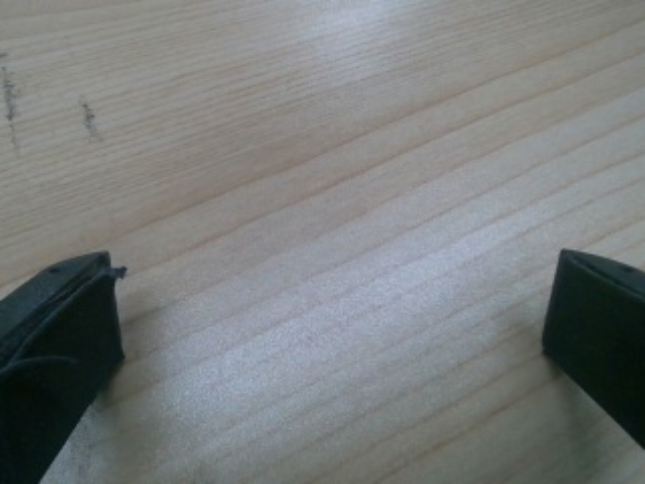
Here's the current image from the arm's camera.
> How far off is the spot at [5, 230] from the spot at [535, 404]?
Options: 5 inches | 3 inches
5 inches
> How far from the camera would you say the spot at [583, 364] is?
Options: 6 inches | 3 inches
3 inches
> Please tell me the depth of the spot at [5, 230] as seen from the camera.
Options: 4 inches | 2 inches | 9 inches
4 inches
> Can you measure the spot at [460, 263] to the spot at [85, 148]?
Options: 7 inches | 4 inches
4 inches
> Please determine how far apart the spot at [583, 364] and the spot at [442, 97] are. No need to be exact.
3 inches
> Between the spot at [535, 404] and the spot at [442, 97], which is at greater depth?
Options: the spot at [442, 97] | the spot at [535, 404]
the spot at [442, 97]
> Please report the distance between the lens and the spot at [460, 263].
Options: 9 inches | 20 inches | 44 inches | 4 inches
4 inches
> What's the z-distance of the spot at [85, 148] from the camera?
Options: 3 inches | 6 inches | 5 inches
5 inches
